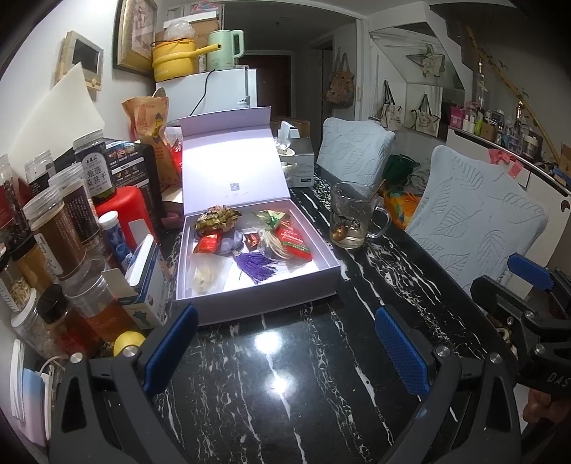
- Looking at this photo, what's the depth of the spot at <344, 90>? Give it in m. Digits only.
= 1.820
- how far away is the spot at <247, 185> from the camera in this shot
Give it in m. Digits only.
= 0.448
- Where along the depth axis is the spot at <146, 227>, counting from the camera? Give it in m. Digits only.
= 0.293
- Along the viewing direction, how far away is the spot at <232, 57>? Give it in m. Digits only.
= 0.792
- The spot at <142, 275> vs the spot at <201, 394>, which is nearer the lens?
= spot at <201, 394>
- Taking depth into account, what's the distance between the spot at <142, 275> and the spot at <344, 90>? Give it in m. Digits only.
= 2.398
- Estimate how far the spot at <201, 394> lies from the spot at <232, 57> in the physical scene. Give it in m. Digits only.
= 1.264
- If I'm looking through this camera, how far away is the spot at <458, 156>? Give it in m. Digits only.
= 0.494
